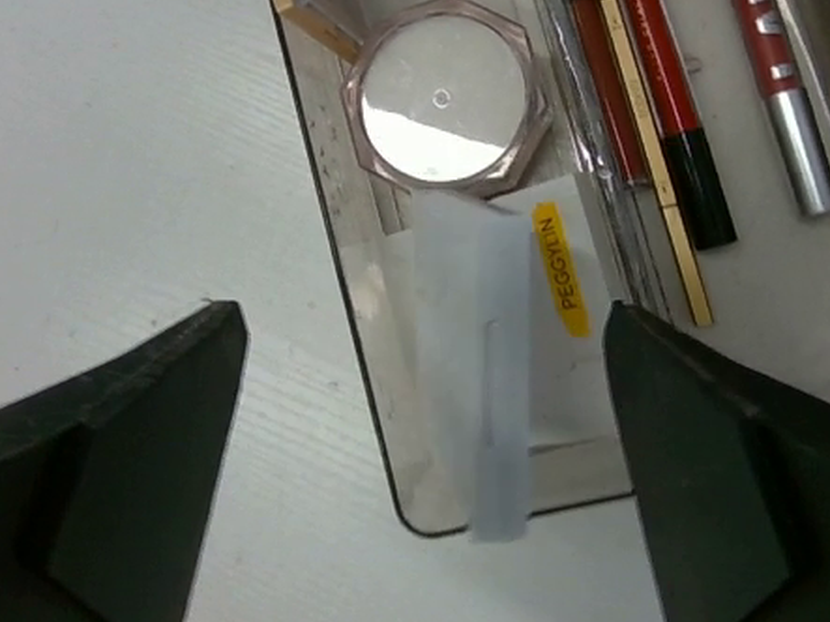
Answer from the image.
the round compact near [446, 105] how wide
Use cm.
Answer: 6.4 centimeters
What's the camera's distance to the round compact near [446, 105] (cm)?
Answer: 23.3 centimeters
